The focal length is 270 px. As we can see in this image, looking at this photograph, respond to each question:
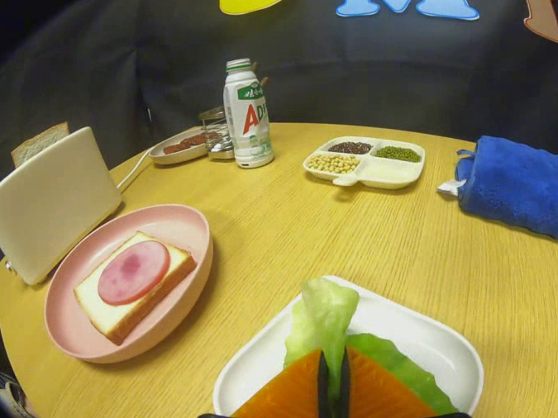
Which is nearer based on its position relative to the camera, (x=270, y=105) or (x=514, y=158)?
(x=514, y=158)

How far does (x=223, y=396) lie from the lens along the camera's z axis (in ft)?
0.392

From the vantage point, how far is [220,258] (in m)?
0.257

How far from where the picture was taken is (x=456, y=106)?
19.44 inches

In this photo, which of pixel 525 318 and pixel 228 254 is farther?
pixel 228 254

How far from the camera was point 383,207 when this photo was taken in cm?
29.0

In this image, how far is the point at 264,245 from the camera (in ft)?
0.863

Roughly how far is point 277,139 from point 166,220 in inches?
13.50

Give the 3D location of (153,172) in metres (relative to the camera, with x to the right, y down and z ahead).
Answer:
(-0.271, -0.097, 0.534)

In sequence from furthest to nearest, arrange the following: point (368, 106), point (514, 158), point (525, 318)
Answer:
1. point (368, 106)
2. point (514, 158)
3. point (525, 318)

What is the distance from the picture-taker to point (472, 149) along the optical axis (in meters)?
0.425

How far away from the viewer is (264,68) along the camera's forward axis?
2.312 ft

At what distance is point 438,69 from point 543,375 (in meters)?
0.668

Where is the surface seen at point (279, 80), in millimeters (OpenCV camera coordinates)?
(-21, -425, 701)

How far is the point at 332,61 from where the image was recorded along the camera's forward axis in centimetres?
59.6

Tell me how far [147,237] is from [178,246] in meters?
0.036

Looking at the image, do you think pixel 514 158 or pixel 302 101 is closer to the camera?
pixel 514 158

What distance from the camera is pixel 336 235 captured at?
261 mm

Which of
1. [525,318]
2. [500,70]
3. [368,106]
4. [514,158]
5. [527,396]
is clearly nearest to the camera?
[527,396]

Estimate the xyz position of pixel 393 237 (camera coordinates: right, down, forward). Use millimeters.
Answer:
(109, 30, 241)

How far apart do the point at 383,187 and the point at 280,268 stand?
18.1 centimetres

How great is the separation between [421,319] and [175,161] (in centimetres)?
52.9
